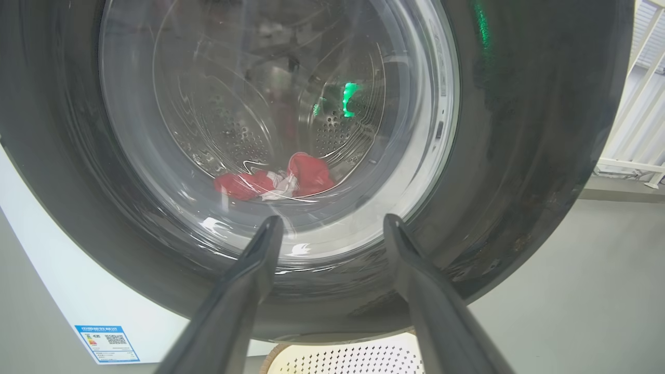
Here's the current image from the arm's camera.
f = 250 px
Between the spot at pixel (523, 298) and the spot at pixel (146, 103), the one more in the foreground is the spot at pixel (146, 103).
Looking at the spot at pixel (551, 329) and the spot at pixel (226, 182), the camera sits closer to the spot at pixel (226, 182).
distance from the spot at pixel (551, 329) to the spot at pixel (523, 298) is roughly 10.4 cm
